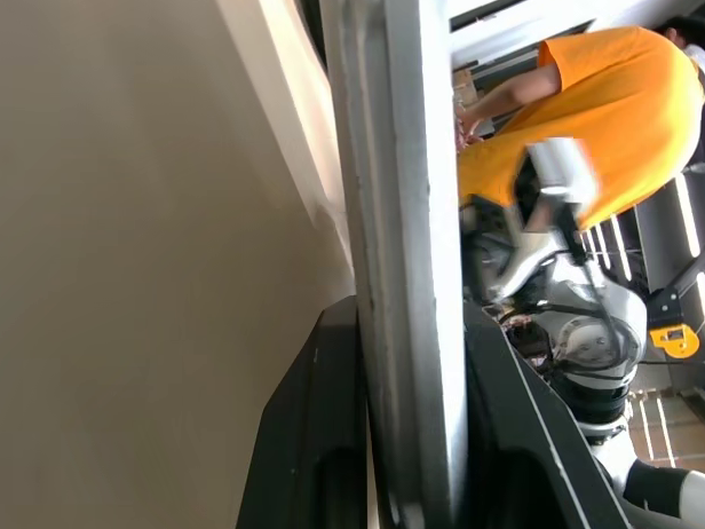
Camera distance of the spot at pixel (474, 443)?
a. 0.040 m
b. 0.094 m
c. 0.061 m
c
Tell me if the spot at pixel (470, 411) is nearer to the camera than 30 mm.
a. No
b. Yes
a
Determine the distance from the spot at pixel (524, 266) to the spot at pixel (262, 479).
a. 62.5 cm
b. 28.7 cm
b
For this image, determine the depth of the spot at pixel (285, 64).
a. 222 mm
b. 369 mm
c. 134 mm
a
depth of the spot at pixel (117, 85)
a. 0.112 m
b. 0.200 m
a
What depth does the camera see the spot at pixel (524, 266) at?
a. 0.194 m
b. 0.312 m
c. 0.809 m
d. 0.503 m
b
